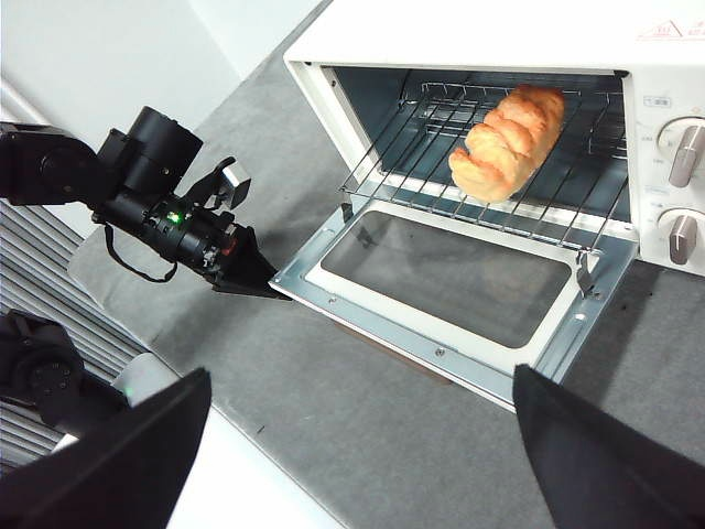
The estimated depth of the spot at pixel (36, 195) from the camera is 40.7 cm.
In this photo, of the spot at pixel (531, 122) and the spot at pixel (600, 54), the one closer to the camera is the spot at pixel (600, 54).
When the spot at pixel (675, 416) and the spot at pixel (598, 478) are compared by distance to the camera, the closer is the spot at pixel (598, 478).
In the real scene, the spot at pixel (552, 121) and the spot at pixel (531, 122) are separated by 1.8 cm, point to point.
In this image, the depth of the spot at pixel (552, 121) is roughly 38.8 cm.
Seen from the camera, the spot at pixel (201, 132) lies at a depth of 89.9 cm.
